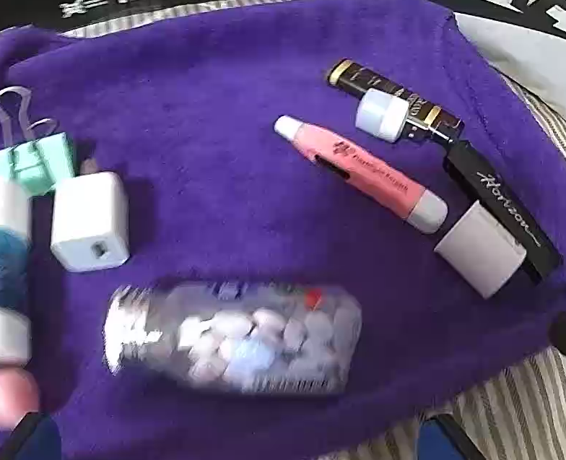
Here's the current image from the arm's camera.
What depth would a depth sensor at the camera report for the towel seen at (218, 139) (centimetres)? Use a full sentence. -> The distance from the camera to the towel seen at (218, 139) is 21 cm.
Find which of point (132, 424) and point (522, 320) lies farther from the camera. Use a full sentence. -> Of point (132, 424) and point (522, 320), the one with the larger depth is point (522, 320).
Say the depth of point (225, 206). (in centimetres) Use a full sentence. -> The depth of point (225, 206) is 19 cm.
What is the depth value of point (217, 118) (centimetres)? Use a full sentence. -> The camera is separated from point (217, 118) by 22 cm.
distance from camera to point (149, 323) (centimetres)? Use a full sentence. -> Seen from the camera, point (149, 323) lies at a depth of 13 cm.
